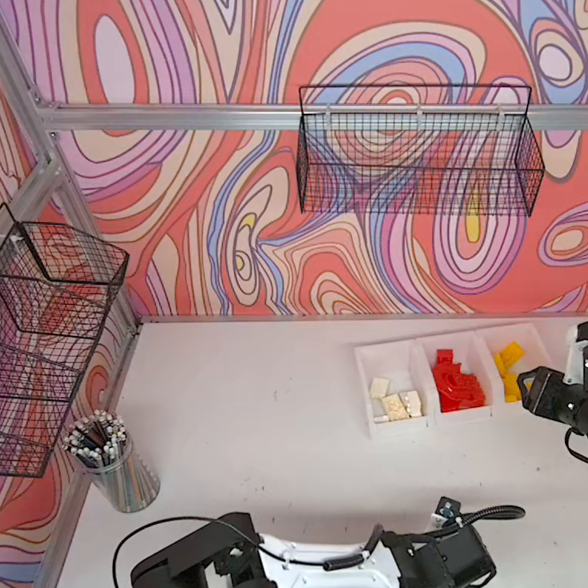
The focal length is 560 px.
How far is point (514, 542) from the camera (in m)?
0.93
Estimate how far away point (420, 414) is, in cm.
104.9
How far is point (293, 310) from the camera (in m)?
1.28
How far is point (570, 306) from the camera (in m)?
1.29
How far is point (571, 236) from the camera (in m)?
1.14
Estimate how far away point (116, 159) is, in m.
1.00
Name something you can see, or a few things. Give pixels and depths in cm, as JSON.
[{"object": "white lego brick held", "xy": [395, 409], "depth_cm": 106.4}, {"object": "metal cup of pens", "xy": [98, 443], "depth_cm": 85.2}]
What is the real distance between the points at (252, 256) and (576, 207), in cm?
66.0
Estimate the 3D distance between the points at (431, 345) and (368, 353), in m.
0.13
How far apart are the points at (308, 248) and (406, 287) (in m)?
0.23
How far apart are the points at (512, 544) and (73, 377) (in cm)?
71.7
